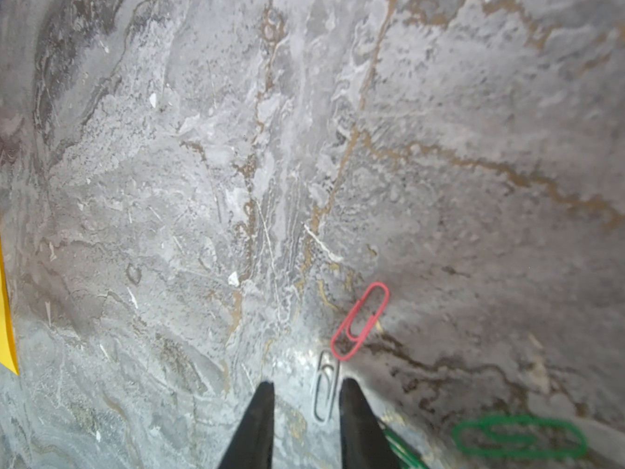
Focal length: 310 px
<question>Please report the distance between the lens and the green paperclip at (519, 451). Measure in m. Digits only.</question>
<answer>0.081</answer>
<question>What would you say the width of the green paperclip at (519, 451) is (m)? Digits only.</question>
<answer>0.011</answer>
